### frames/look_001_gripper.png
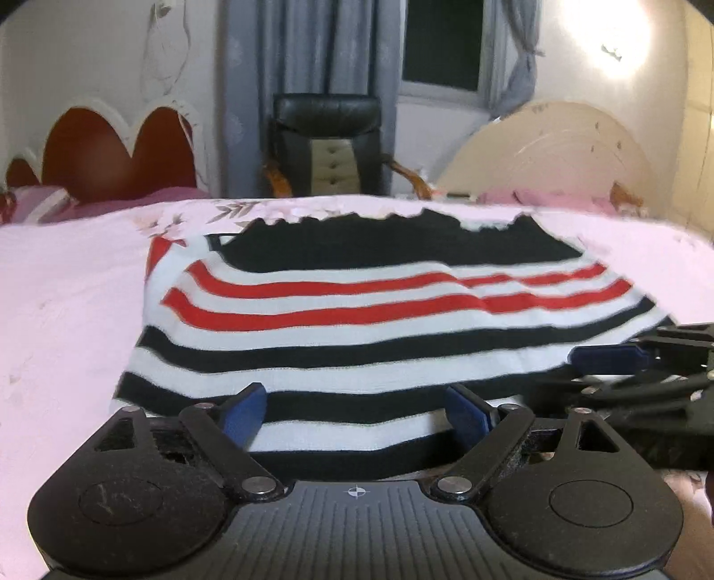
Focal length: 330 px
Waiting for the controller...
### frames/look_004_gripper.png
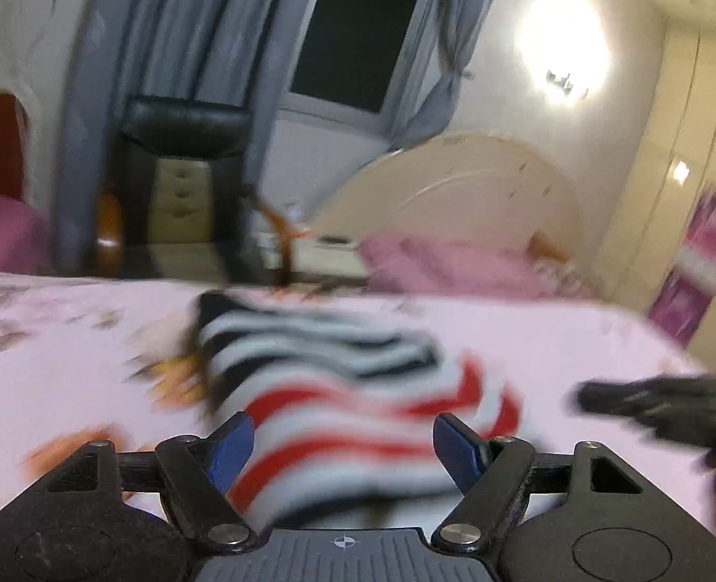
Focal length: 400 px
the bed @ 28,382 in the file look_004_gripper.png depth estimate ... 0.2 m
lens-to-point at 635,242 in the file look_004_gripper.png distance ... 2.4 m
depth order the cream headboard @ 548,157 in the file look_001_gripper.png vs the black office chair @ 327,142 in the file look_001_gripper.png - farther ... the cream headboard
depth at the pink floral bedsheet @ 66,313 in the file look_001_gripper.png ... 0.2 m
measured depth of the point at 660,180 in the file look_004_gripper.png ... 2.2 m
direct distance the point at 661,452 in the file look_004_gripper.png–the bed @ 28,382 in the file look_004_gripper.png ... 0.6 m
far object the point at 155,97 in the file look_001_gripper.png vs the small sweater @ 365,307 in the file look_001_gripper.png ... the point at 155,97 in the file look_001_gripper.png
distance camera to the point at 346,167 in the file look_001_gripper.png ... 1.3 m
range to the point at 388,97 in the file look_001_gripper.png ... 1.2 m
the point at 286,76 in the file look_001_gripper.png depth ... 1.1 m
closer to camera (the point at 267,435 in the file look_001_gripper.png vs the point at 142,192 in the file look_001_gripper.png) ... the point at 267,435 in the file look_001_gripper.png
